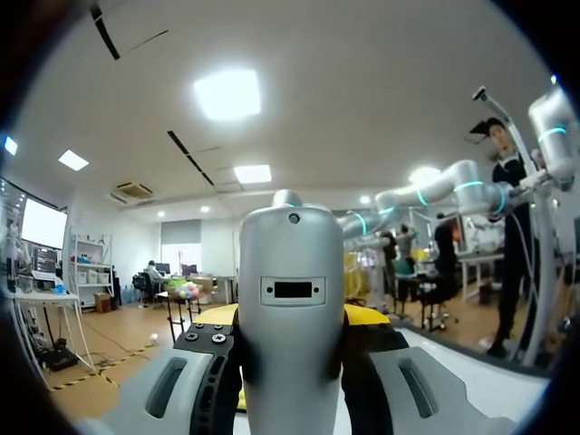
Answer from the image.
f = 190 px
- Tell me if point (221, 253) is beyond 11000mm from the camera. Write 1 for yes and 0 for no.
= 0
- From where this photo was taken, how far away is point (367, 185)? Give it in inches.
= 161.6
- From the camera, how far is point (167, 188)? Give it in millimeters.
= 3268
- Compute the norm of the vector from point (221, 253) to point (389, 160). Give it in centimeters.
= 444.1
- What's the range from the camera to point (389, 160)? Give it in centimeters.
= 306.7
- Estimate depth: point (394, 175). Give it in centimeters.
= 364.2
